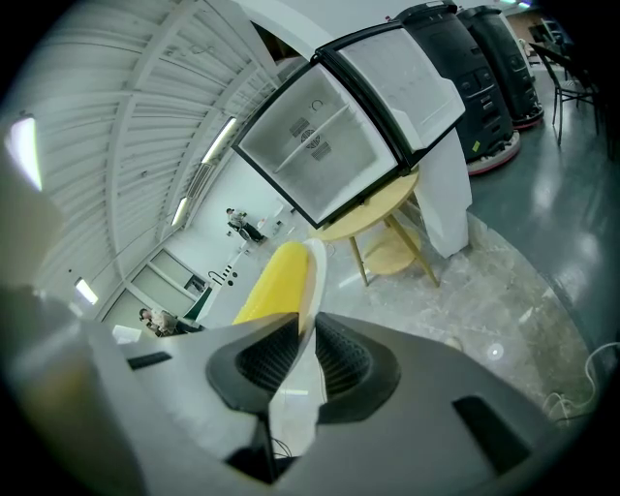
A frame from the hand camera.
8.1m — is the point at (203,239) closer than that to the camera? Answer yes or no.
Yes.

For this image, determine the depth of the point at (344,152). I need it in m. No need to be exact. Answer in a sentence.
The point at (344,152) lies at roughly 0.6m from the camera.

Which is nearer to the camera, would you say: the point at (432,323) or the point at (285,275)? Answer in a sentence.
Out of the point at (432,323) and the point at (285,275), closest to the camera is the point at (285,275).

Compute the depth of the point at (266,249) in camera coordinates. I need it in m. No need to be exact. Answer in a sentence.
The estimated depth of the point at (266,249) from the camera is 3.7m.

